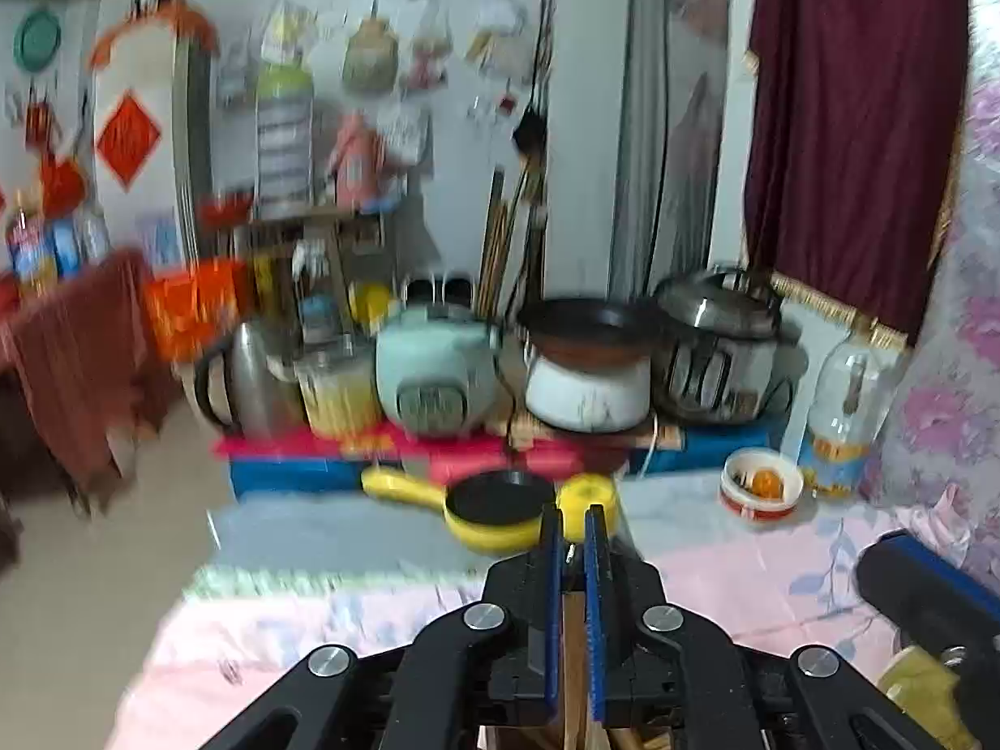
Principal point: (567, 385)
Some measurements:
In inches, what is the displacement from the camera's optical center to the rice cooker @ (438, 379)? Use the axes x right, y down, z forward.

(-8.4, -1.0, 30.2)

Relative to the camera, where is the kettle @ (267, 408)? Axes are x right, y down, z forward; units are inches.

(-22.0, 0.9, 31.0)

